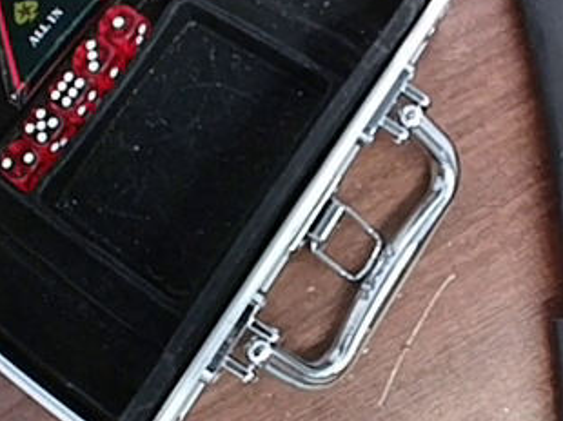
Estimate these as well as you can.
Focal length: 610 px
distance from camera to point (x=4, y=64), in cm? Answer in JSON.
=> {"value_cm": 24}
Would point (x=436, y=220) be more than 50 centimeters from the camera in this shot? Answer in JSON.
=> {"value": false}
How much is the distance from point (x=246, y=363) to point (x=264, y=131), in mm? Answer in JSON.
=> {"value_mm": 87}
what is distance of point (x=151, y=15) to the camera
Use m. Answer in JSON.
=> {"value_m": 0.24}
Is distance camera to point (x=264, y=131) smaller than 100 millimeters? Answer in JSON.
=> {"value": false}
